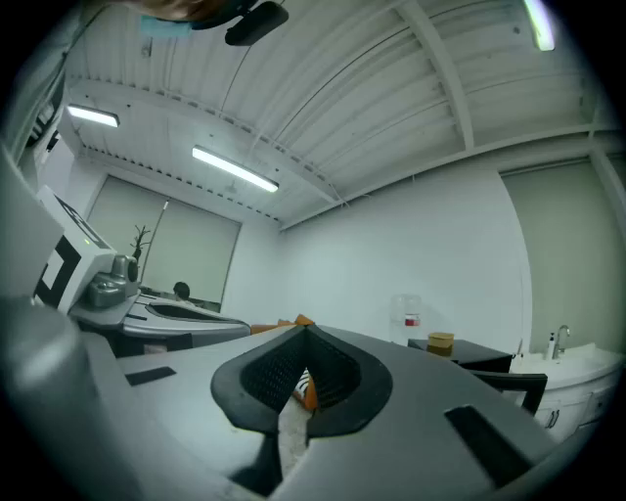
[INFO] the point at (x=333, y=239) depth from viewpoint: 7.5 feet
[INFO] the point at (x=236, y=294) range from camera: 9.5 feet
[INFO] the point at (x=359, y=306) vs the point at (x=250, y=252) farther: The point at (x=250, y=252)
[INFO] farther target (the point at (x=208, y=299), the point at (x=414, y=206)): The point at (x=208, y=299)
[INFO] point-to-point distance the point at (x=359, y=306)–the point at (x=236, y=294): 8.2 feet
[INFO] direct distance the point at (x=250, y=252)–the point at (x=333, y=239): 6.2 feet
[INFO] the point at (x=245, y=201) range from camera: 9.3 feet
